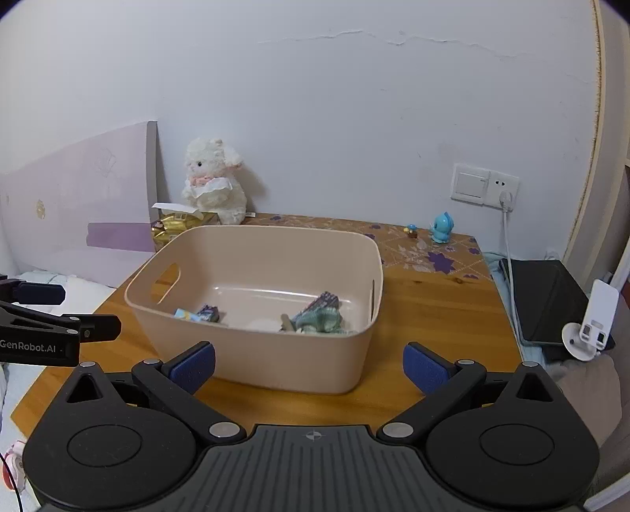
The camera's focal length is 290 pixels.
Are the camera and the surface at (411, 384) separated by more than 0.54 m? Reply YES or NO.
NO
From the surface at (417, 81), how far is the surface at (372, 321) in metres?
0.538 m
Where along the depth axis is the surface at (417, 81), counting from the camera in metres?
0.497 m
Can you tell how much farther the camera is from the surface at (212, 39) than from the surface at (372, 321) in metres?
0.252 m
